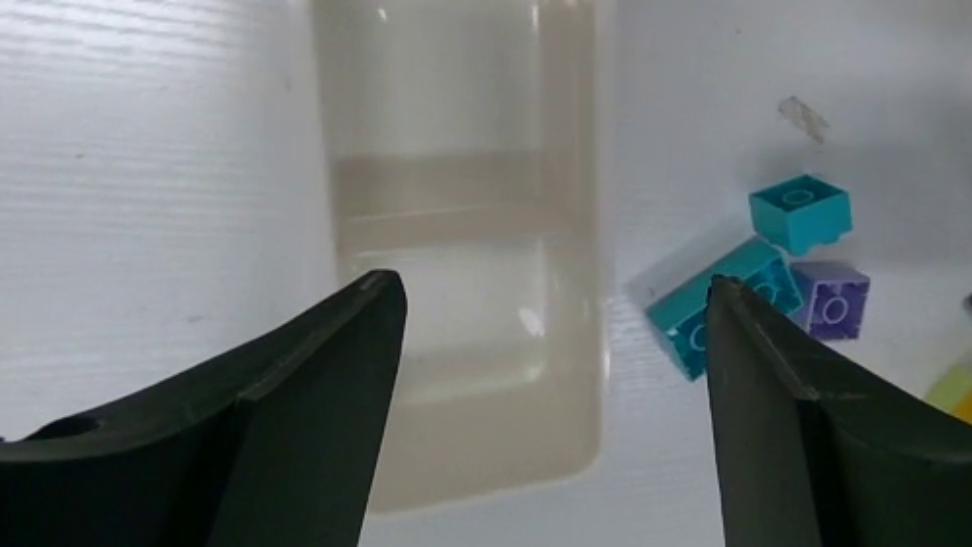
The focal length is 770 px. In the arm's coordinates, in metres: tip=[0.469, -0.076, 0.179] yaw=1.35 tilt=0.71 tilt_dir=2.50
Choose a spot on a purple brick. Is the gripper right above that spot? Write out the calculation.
Purple brick: pixel (835, 287)
Where the gripper would land: (422, 152)
Offset right in the image ≈ 0.187 m
Offset up in the image ≈ -0.071 m
Image right, in the arm's axes = (cos(yaw), sin(yaw)) = (cos(1.35), sin(1.35)) = (0.219, 0.976)
Image up, in the arm's axes = (-sin(yaw), cos(yaw)) = (-0.976, 0.219)
Move = offset right · image right + offset up · image up = 0.187 · (0.219, 0.976) + (-0.071) · (-0.976, 0.219) = (0.110, 0.167) m
New position = tip + move = (0.469, -0.076) + (0.110, 0.167) = (0.579, 0.091) m
Distance to move = √(0.110² + 0.167²) = 0.200 m
Lined up (within 0.02 m)? 0.200 ≥ 0.02, so no
